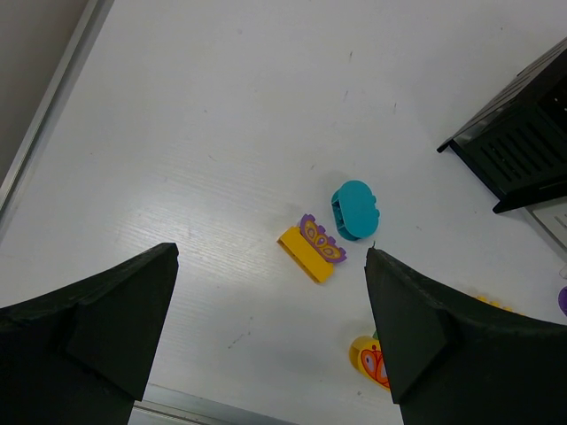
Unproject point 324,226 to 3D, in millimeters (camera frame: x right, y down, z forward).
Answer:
(47, 12, 395)

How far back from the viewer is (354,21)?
0.452 meters

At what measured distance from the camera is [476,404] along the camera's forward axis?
6.8 cm

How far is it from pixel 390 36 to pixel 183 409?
505 mm

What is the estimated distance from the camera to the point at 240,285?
0.373 metres

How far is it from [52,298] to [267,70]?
394 millimetres

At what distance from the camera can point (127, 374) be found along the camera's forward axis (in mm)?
104

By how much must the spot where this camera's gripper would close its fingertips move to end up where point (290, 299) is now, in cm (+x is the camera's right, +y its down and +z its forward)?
(1.3, 7.4, 22.6)

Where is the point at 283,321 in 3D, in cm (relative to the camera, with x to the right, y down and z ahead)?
(0.1, 11.3, 37.1)

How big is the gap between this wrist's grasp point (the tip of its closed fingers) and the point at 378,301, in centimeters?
4.9

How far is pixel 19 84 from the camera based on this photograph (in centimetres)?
38.9

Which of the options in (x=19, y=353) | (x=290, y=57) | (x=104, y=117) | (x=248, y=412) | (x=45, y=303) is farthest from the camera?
(x=290, y=57)

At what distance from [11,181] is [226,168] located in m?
0.233

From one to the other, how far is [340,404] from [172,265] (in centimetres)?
29.9

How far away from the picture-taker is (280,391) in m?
0.358

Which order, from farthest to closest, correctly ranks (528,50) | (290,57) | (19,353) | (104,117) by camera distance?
(528,50), (290,57), (104,117), (19,353)

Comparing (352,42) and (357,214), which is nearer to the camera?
(357,214)

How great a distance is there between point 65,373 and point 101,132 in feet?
1.220

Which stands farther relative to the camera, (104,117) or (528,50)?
(528,50)

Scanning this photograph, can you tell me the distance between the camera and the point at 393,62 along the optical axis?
446mm

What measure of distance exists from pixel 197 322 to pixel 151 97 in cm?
25.9

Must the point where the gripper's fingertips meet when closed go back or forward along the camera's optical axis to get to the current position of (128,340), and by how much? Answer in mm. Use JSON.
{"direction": "back", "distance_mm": 45}

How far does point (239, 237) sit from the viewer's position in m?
0.382

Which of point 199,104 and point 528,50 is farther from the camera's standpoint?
point 528,50

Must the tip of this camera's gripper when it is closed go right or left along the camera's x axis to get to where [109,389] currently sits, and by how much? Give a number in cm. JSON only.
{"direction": "left", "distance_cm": 4.1}

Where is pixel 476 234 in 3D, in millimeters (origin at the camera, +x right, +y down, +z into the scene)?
(231, 22, 414)

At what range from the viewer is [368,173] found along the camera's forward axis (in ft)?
1.355
